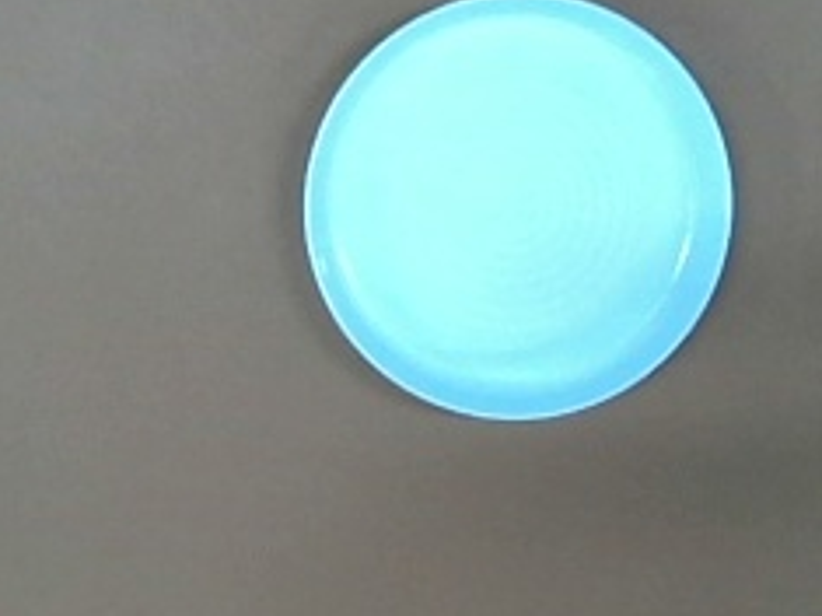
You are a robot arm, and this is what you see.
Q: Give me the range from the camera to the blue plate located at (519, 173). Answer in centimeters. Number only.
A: 60.1
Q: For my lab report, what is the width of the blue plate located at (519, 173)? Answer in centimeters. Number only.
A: 18.6
